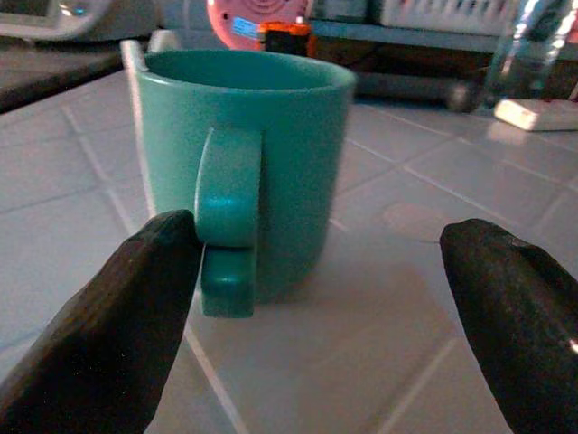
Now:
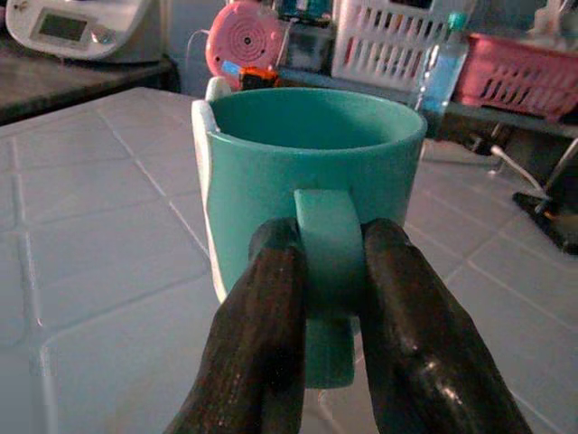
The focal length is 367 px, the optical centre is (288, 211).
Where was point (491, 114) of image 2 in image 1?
out of view
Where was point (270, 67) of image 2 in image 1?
[299, 19]
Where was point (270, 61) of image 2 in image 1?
[298, 11]
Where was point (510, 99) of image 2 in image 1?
out of view
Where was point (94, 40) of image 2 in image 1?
[65, 12]
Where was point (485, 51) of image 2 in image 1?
out of view
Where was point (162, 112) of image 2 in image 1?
hidden
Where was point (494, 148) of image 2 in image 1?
out of view
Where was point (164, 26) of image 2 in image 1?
out of view
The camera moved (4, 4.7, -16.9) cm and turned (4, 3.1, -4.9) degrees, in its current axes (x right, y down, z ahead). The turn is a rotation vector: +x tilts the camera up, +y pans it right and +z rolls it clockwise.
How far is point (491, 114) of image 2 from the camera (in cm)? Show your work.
In image 1: out of view, so can't triangulate
Depth by eye ≈ 69.4 cm
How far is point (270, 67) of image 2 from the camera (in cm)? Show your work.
In image 1: (299, 19)
Lens distortion: small
Corrected for the turn = (299, 19) rotated by (-4, -3.1, 4.9) degrees = (294, 51)
Parallax in x = 294 - 270 = 24 px
Pixels from centre = 294 - 288 = 6 px
Depth = (focal length * move right - pixels from centre * move ahead) / parallax = (367 * 4 - 6 * (-16.9)) / 24 = (1468 - (-101.4)) / 24 = 1569.4 / 24 = 65.4 cm
